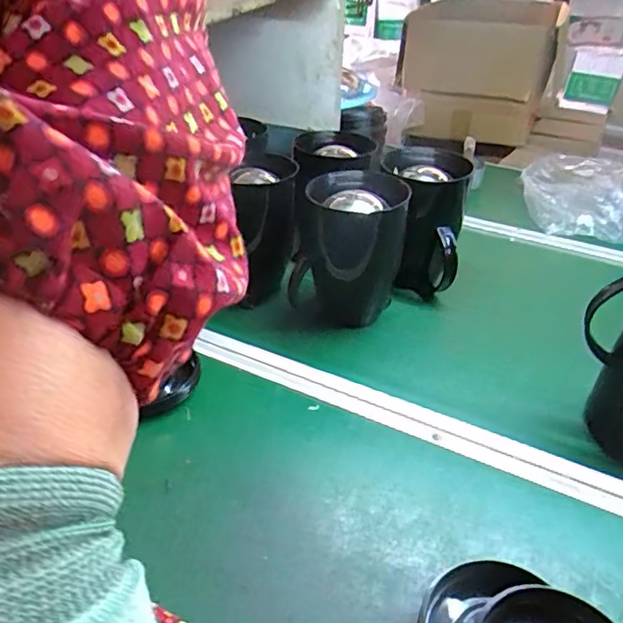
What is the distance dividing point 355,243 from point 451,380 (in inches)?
8.85

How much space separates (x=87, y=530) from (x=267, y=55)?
106.9 cm

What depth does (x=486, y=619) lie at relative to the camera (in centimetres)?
40.0

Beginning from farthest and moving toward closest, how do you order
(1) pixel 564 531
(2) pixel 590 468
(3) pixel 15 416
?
(2) pixel 590 468, (1) pixel 564 531, (3) pixel 15 416

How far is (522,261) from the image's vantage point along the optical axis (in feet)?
3.172

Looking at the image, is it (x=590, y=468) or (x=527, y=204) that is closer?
(x=590, y=468)

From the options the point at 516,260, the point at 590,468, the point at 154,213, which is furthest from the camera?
the point at 516,260

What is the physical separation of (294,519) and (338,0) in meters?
0.886

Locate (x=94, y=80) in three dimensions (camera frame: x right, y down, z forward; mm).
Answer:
(-67, -71, 171)

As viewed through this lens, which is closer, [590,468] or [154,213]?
[154,213]

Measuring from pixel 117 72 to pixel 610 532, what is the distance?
1.831 ft

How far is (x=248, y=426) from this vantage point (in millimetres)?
616

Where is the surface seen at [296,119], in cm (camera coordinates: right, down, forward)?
(-3.0, -39.4, 113.8)

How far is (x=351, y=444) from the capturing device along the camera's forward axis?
1.953 feet

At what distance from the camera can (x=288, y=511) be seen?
52.5 cm

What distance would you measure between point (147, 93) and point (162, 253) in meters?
0.068

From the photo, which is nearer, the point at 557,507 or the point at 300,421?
the point at 557,507

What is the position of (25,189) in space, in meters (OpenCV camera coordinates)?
(-0.064, -0.027, 0.123)

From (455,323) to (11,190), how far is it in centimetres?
74.0

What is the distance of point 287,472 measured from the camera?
0.562 m

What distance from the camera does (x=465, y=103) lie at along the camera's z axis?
1802 mm

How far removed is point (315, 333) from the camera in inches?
29.98

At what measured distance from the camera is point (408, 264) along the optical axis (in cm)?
82.9
